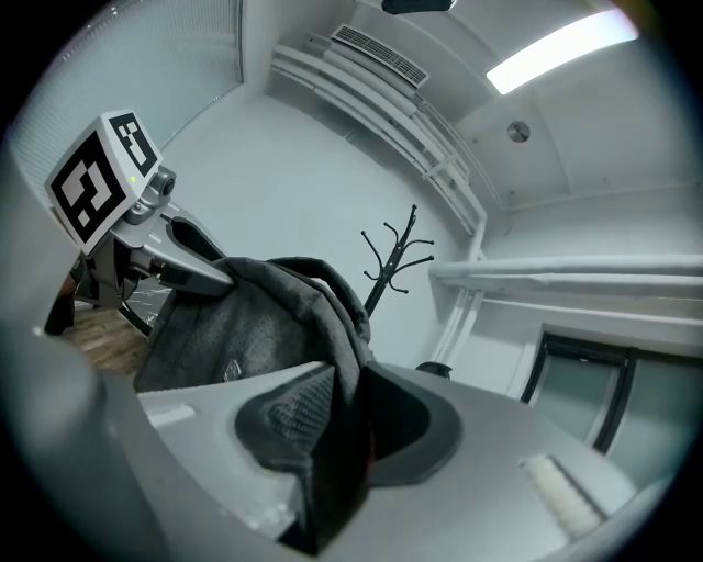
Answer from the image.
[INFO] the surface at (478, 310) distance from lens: 147.8 cm
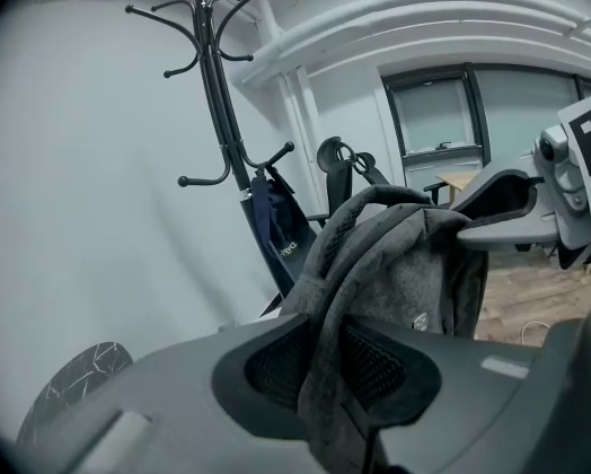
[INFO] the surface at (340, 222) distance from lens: 11.6 cm
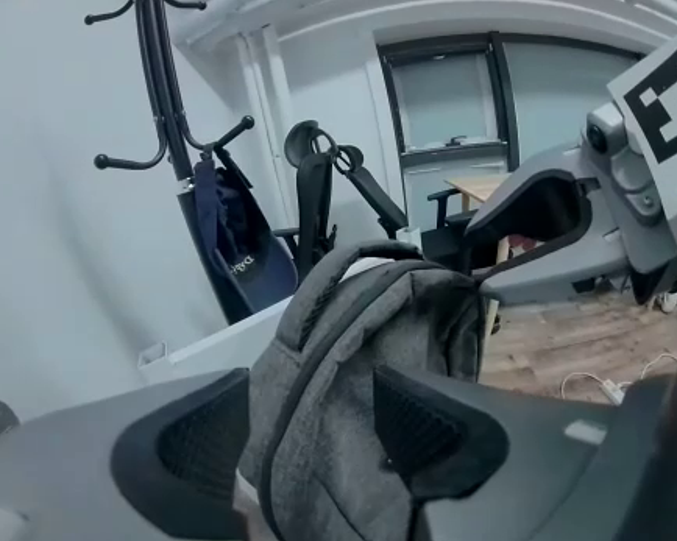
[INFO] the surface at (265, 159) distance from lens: 147.0 cm
